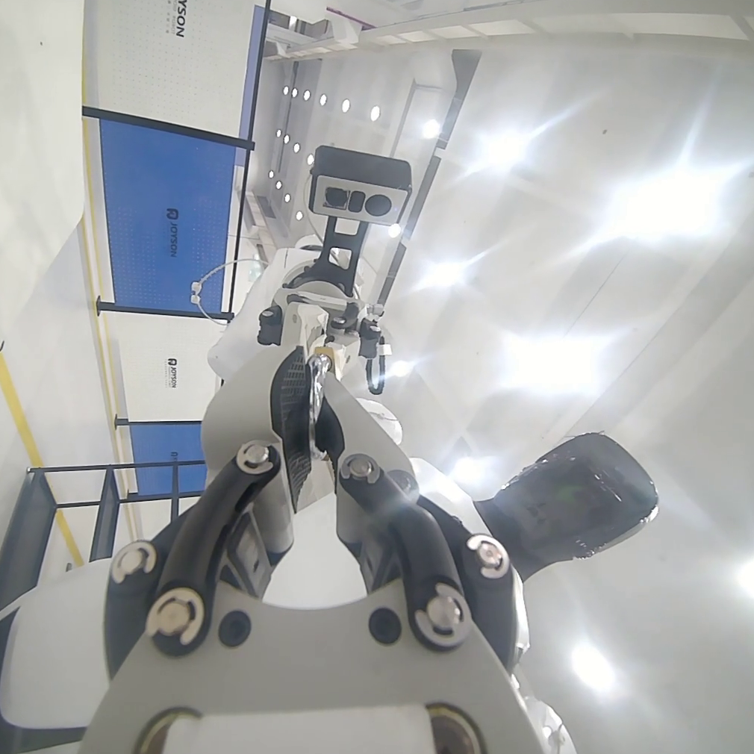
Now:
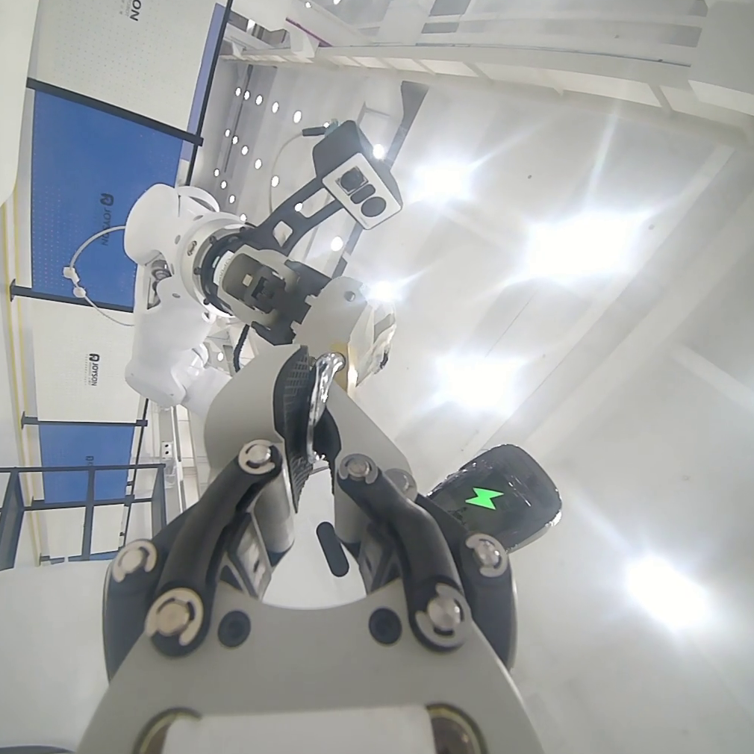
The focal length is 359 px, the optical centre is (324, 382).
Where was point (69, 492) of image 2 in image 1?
[159, 485]
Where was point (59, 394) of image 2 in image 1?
[145, 397]
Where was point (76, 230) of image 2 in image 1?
[148, 245]
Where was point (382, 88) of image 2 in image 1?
[432, 61]
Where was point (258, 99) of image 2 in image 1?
[306, 94]
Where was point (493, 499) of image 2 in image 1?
[576, 494]
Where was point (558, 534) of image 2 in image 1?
[657, 530]
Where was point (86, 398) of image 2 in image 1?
[168, 399]
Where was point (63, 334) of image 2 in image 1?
[143, 342]
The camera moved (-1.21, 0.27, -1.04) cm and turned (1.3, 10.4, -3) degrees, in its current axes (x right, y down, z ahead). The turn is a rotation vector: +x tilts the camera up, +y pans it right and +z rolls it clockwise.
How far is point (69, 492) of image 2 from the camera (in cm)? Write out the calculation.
Same point in image 1: (159, 485)
Lens distortion: too large to triangulate
Depth by eye ~ 366.8 cm
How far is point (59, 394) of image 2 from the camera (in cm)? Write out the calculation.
Same point in image 1: (145, 397)
Lens distortion: too large to triangulate
Depth by eye ~ 324.3 cm
